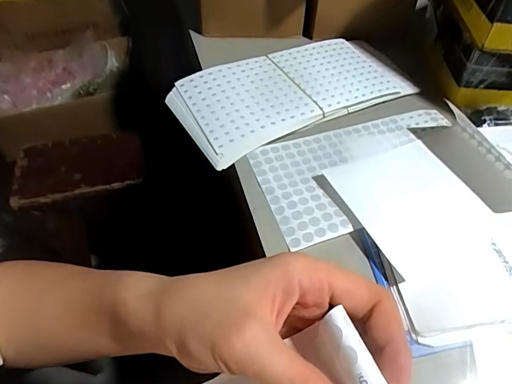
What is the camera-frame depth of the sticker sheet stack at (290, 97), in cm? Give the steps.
Opposite edges: (166, 103), (416, 89)
Real size across the view ≈ 29.2 cm
Size in pixels = √((416 − 166)² + (103 − 89)²) = 250 px
Focal length ≈ 390 px
Distance from the camera = focal length × real size ÷ size in pixels = 390 × 29.2 ÷ 250 = 45.6 cm
